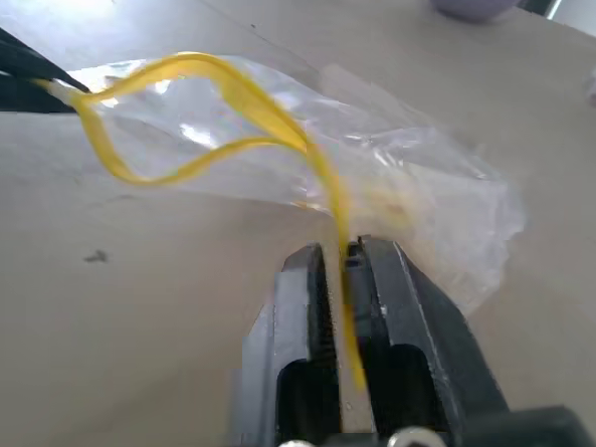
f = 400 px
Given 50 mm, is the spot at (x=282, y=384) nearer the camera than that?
no
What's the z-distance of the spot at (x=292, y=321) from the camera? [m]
0.070
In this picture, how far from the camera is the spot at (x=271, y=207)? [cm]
17.3
